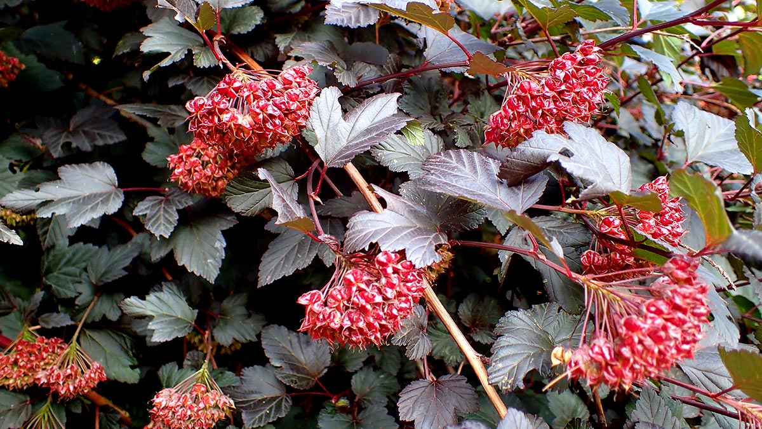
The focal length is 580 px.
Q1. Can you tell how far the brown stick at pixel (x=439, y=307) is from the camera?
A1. 325 mm.

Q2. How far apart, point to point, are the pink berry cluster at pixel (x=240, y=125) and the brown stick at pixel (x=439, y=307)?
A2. 146 mm.

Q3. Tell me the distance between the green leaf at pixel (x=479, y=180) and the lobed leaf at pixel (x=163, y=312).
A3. 231 mm.

